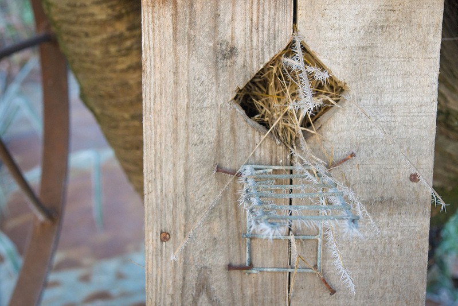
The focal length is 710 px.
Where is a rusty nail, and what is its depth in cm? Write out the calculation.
Pixel: (226, 171)
Edge pixels: (214, 168), (241, 175)
Apparent size = √((241 − 214)² + (175 − 168)²) = 28 px
True size ≈ 1.7 cm
Depth = focal length × true size / apparent size = 710 × 1.7 / 28 = 43.1 cm
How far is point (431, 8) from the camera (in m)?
0.425
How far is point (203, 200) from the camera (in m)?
0.436
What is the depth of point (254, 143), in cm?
43.3
